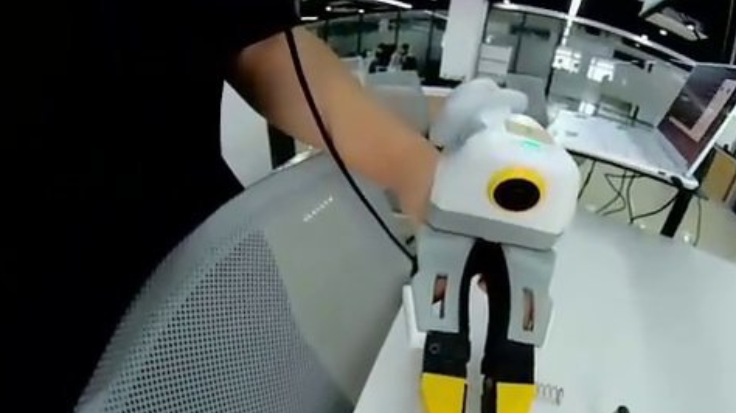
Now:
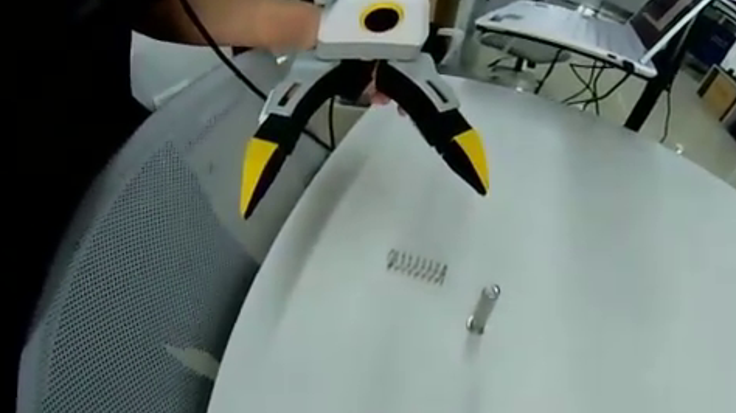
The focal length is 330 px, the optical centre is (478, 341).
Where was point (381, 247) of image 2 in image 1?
hidden
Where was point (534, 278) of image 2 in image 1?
[632, 394]
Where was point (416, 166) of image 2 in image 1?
hidden
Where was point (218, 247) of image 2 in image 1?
[318, 353]
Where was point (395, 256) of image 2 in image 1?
hidden
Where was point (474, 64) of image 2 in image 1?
hidden
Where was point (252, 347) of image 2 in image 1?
out of view
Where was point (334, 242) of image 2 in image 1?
hidden
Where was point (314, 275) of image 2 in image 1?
hidden
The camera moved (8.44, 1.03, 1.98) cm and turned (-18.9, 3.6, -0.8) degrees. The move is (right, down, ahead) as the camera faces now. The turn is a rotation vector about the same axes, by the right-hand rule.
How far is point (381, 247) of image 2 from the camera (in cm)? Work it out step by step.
In image 1: hidden, so can't triangulate
Depth by eye ≈ 27.9 cm
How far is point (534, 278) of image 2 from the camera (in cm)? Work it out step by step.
In image 1: (632, 394)
Lens distortion: too large to triangulate
Depth by eye ≈ 29.6 cm
